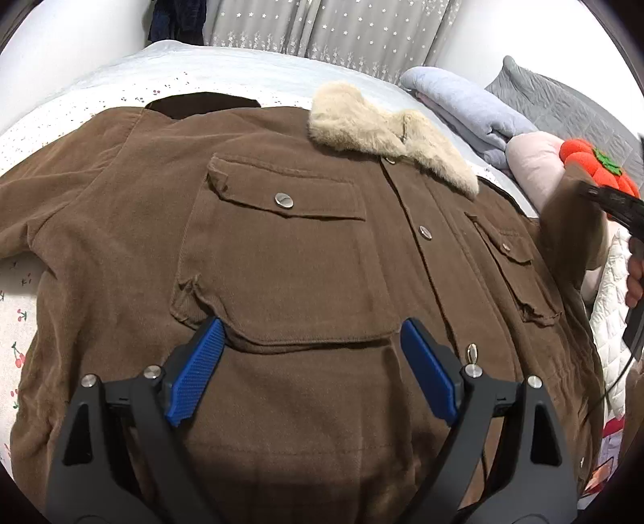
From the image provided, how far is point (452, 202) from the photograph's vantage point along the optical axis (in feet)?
0.665

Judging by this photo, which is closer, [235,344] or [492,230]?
[235,344]

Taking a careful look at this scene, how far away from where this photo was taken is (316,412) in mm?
83

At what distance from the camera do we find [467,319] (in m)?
0.122

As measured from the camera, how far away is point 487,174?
1.393 feet

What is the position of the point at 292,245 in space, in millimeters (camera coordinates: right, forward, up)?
(-10, 134, 7)

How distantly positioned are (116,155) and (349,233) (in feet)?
0.612

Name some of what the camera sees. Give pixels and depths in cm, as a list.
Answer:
- jacket [281,250]: 13.0 cm

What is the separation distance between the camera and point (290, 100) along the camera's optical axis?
0.356m

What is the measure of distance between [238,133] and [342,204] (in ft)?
0.374

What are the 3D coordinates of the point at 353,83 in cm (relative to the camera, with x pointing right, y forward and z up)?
(13.9, 66.2, 57.4)

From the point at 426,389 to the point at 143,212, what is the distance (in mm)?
167

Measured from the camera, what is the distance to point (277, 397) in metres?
0.084

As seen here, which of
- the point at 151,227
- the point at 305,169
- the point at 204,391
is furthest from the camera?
the point at 305,169

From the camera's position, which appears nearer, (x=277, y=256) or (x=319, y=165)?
(x=277, y=256)

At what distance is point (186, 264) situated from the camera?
0.109m

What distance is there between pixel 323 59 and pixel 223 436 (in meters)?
2.304

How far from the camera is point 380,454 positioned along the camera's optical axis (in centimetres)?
7.4
